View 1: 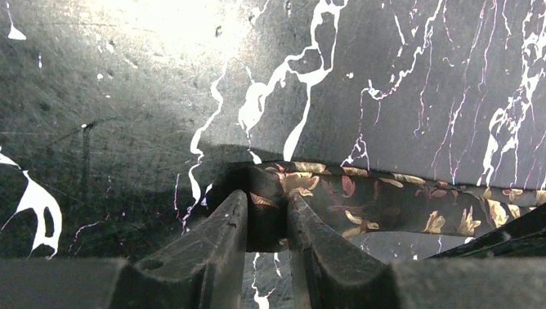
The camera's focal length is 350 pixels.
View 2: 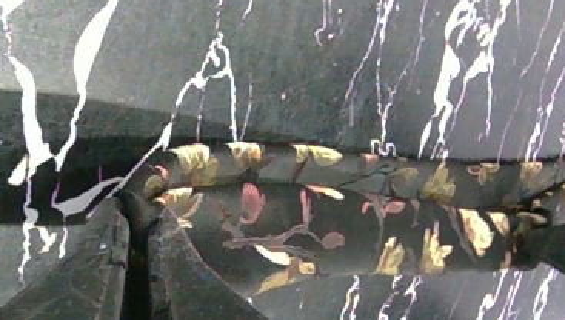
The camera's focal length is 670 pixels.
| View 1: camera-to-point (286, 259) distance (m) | 0.185 |
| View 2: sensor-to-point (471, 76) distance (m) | 0.336 |
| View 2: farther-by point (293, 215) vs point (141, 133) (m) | 0.058 |
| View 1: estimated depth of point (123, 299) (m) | 0.034 |
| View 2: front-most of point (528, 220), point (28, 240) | point (28, 240) |
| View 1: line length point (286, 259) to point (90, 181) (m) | 0.104 |
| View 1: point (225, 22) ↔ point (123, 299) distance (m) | 0.122 |
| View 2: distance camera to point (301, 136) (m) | 0.244 |
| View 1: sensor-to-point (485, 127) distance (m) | 0.264 |
